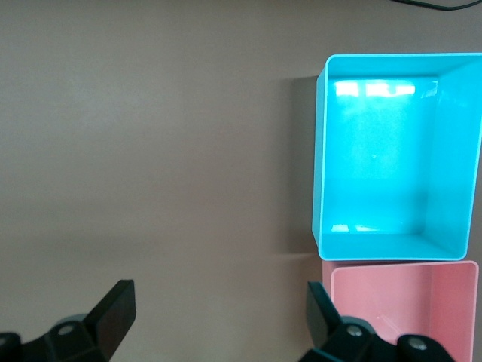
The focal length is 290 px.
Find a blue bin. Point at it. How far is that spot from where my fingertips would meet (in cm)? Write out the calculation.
Where the fingertips would meet: pixel (223, 288), depth: about 16.4 cm
Blue bin: pixel (399, 116), depth: about 53.3 cm
Ahead = object depth - fingertip depth = 53.3 - 16.4 = 36.9 cm
Right of the fingertips: about 29.9 cm
Down from the fingertips: about -18.1 cm
Straight-line distance = sqrt(ahead^2 + right^2 + down^2) = sqrt(36.9^2 + 29.9^2 + (-18.1)^2) = 50.8 cm
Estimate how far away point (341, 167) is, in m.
0.551
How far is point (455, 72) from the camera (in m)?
0.478
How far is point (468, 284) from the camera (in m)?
0.492
